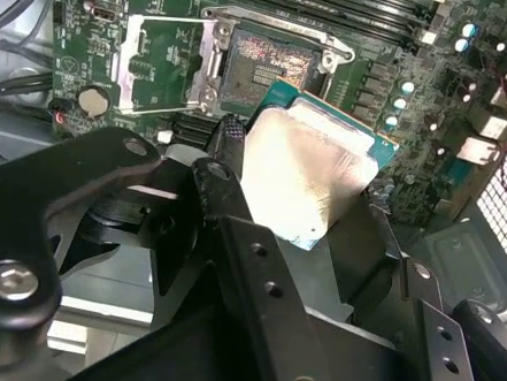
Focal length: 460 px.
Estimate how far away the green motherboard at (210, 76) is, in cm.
31.0
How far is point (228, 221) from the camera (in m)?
0.089
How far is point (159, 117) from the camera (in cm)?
32.8
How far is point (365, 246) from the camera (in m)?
0.131
